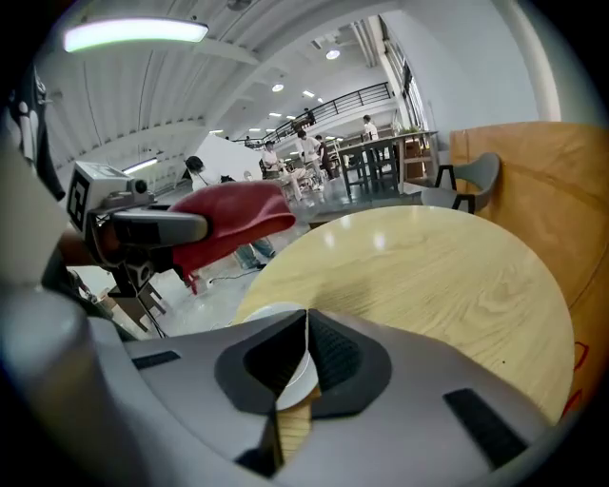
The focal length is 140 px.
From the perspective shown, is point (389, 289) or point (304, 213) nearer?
point (389, 289)

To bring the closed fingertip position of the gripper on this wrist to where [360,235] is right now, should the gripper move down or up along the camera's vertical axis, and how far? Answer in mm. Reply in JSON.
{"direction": "up", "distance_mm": 57}

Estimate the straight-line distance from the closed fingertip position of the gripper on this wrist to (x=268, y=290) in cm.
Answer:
20.0

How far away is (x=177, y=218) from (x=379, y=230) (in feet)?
1.224

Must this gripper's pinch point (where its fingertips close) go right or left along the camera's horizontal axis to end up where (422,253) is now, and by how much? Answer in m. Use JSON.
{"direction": "right", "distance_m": 0.219}

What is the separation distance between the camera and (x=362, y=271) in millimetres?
243

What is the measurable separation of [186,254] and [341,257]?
0.266m

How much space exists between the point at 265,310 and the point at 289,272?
10.6cm

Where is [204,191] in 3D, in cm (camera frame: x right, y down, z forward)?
(-10.2, -4.5, 12.1)

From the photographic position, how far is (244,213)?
5.39 inches

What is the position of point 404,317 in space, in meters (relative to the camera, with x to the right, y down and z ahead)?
(0.126, 0.103, 0.146)

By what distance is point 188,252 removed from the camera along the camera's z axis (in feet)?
0.377

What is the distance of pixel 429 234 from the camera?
0.817 ft

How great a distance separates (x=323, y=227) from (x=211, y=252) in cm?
36.3

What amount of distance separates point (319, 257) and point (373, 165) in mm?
2308

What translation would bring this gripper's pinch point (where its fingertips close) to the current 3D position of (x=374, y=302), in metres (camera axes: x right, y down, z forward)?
(0.105, 0.042, 0.076)

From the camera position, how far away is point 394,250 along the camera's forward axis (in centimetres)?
25.4

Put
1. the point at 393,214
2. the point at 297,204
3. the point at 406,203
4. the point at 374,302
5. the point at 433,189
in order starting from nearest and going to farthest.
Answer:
the point at 374,302, the point at 393,214, the point at 433,189, the point at 406,203, the point at 297,204

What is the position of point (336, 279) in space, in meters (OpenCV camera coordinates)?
(0.054, 0.077, 0.250)

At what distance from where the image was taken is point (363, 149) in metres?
1.867

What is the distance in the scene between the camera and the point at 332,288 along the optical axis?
234mm

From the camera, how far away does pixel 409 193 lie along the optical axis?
1.626 meters

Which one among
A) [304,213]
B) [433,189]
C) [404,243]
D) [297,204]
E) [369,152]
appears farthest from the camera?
[297,204]

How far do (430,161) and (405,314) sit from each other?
2027 mm

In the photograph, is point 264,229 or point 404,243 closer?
point 264,229

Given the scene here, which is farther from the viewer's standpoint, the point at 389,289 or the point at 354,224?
the point at 354,224

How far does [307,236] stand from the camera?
434mm
